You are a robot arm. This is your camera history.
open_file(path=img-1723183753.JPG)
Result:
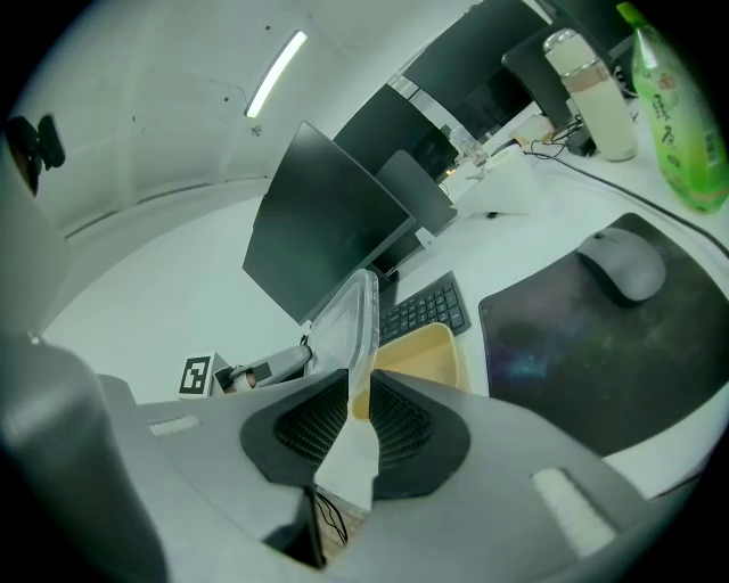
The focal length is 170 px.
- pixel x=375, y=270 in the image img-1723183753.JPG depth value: 49 cm
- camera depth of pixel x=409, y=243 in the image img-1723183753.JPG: 50 cm
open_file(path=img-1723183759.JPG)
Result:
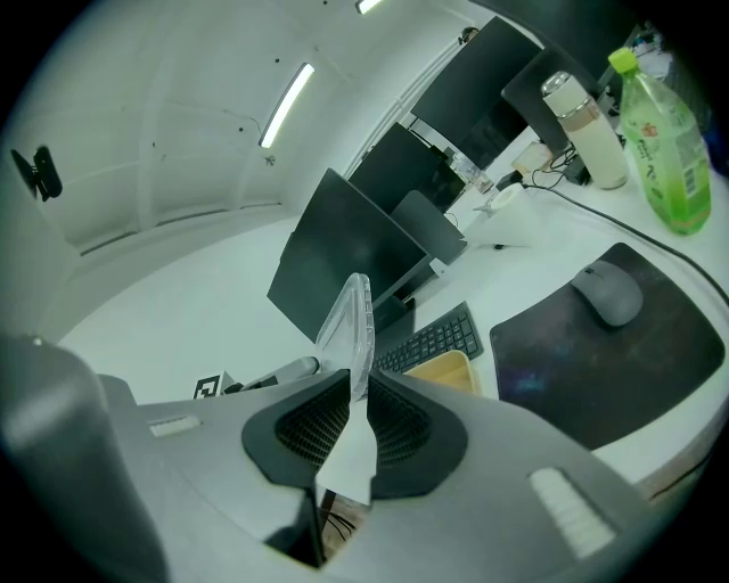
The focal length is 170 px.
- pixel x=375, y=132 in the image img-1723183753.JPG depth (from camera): 44 cm
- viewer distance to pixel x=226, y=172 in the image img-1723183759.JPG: 182 cm
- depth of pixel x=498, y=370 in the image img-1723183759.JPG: 19 cm
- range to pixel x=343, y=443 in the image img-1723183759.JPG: 33 cm
